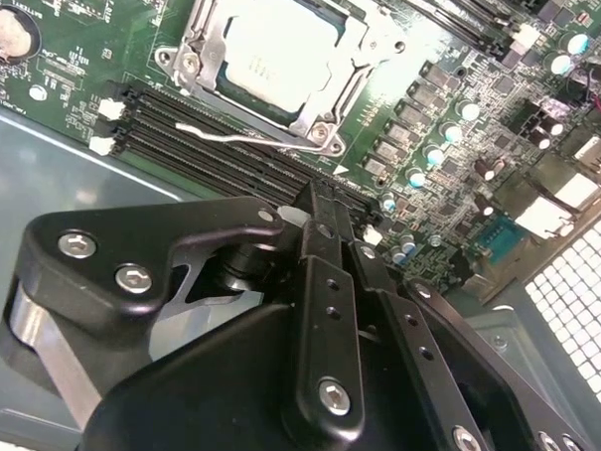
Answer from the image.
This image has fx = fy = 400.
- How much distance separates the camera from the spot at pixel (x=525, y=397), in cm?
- 8.8 cm
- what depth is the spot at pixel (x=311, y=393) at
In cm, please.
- 6.1 cm
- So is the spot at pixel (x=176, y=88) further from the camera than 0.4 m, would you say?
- no
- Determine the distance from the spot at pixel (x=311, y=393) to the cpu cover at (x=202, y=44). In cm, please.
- 16.5 cm
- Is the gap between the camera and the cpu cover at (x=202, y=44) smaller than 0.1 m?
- no
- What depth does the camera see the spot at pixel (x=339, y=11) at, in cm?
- 16.9 cm
